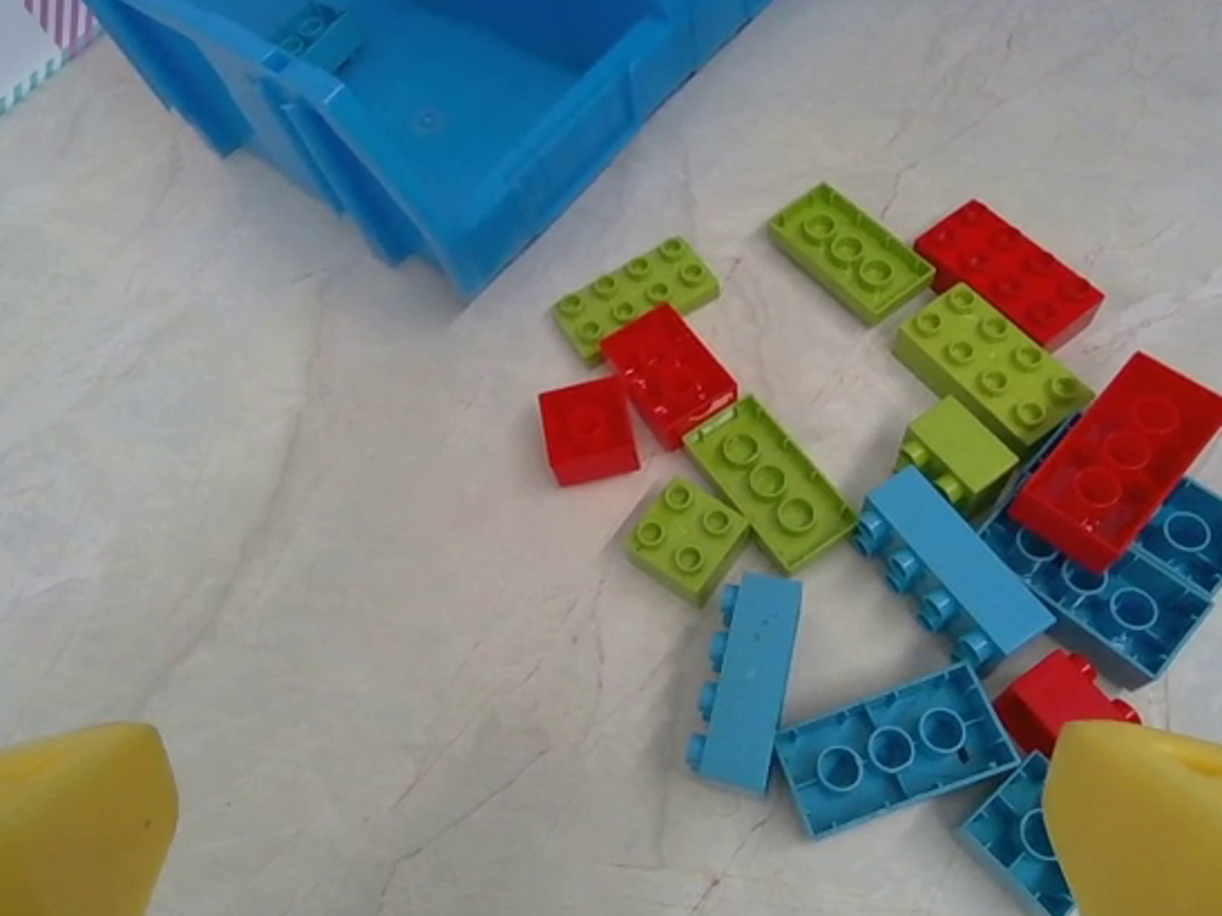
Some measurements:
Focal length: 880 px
1. longest dimension the light blue oblong brick at 749,682
Give it in centimetres. A rough figure will do.
about 6 cm
2. I'd like to know the width of the light blue oblong brick at 749,682. Give it in centimetres. A rough figure will do.
about 2 cm
